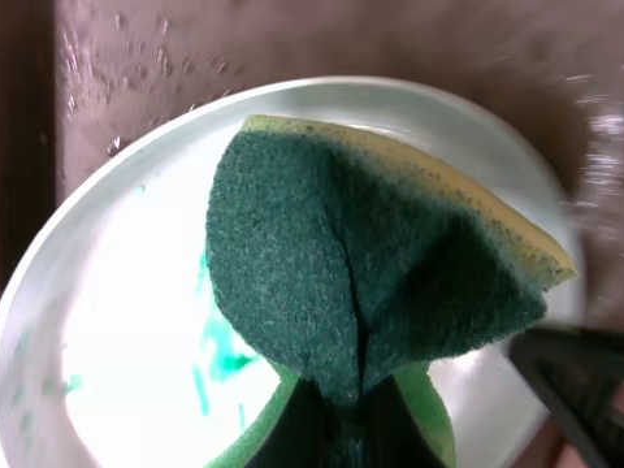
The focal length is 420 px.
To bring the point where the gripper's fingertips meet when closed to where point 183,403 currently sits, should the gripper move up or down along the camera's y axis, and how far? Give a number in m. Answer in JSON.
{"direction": "down", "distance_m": 0.027}

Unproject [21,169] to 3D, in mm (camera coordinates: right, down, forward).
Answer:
(-82, -18, 126)

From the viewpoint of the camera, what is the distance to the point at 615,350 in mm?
127

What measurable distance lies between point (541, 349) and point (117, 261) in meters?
0.15

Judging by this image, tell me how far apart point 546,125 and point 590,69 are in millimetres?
25

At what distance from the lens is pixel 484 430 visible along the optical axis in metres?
0.17

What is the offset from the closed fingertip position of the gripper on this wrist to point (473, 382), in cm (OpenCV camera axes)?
(6.3, 3.0, 8.1)

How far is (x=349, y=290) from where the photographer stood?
0.08 m

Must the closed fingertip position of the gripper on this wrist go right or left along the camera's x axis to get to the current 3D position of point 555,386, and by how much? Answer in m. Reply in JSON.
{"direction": "right", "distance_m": 0.082}

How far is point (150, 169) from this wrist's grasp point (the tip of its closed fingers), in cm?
8.4

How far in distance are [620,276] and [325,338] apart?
18.3cm

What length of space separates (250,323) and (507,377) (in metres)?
0.14

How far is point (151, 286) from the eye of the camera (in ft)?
0.46

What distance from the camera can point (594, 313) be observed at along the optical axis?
0.632 ft

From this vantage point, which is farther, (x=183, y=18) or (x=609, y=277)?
(x=609, y=277)

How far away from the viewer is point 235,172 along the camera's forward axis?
8.7 centimetres

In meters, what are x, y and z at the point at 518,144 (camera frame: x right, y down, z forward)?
(0.077, -0.033, 0.152)

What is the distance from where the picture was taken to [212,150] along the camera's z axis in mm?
130

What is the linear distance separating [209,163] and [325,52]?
4.9 cm

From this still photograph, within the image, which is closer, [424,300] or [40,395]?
[424,300]

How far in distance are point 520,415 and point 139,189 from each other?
17.1 centimetres

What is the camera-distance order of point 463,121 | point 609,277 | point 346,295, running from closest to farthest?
point 346,295 < point 463,121 < point 609,277

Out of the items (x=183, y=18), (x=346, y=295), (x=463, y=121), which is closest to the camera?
(x=346, y=295)

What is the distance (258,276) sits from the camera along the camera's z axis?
0.08 meters

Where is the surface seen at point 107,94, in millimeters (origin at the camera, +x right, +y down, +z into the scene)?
(-57, -39, 123)

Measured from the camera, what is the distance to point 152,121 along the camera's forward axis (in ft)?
0.42

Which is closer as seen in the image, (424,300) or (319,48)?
(424,300)
